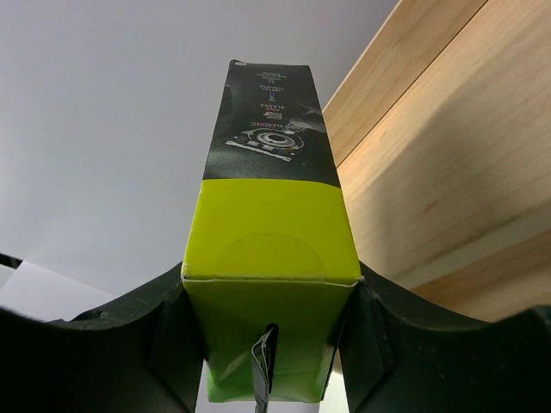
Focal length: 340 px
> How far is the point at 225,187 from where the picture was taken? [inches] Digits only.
4.7
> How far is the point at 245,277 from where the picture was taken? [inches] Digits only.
3.7
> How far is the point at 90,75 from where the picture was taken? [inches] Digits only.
18.2
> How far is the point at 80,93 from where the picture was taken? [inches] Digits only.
19.2
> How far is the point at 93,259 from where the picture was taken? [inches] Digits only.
32.8
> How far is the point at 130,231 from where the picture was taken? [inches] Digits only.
28.0
